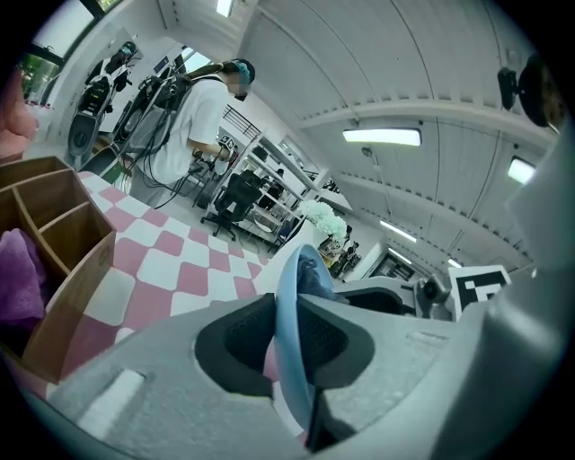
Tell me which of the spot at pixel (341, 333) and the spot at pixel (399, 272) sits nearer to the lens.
The spot at pixel (341, 333)
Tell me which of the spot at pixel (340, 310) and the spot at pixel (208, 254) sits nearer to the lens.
The spot at pixel (340, 310)
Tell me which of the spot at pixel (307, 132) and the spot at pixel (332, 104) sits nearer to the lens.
The spot at pixel (332, 104)
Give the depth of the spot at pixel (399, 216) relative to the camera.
3.14 m
